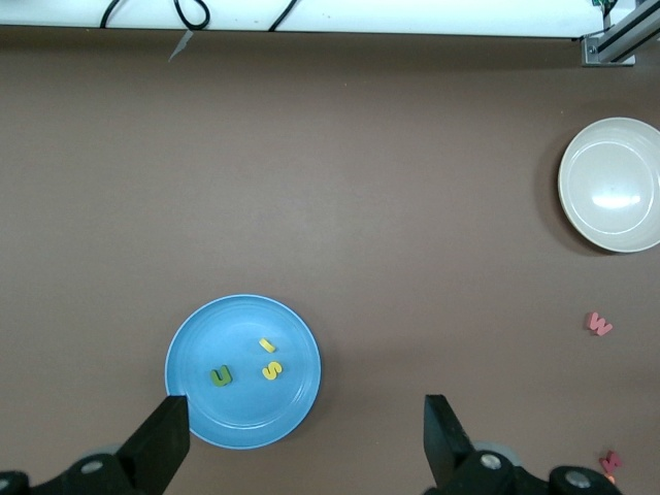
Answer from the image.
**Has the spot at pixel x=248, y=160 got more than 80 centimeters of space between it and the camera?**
No

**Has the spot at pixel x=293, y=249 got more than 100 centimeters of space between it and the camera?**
No

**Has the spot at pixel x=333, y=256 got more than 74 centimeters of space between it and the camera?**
No

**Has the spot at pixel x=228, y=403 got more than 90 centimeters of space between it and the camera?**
No

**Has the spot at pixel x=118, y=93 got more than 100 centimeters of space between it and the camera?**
No

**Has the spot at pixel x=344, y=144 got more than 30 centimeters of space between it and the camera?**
Yes

